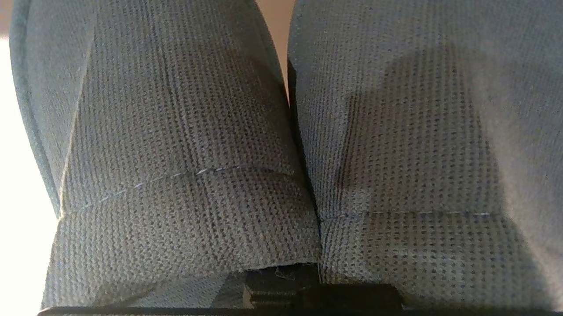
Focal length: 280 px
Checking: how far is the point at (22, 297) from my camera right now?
34.4 cm

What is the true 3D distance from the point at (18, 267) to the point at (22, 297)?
3.7 cm

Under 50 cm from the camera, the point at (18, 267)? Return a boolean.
true

